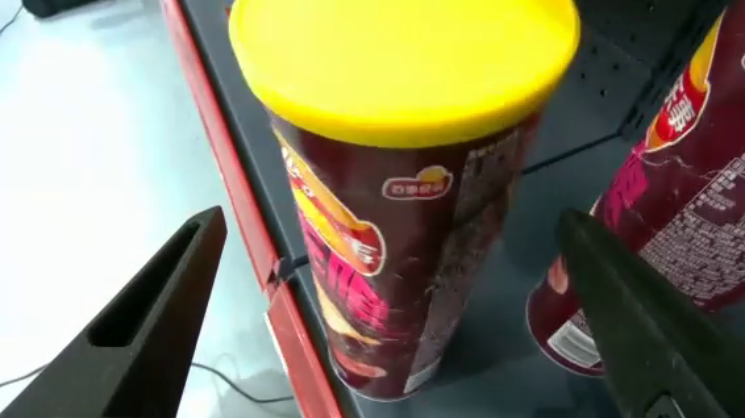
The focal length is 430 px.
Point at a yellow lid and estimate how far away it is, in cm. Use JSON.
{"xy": [385, 72], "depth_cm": 7.2}
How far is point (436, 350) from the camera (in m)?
0.181
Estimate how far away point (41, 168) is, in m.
1.531
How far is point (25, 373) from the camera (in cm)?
114.9
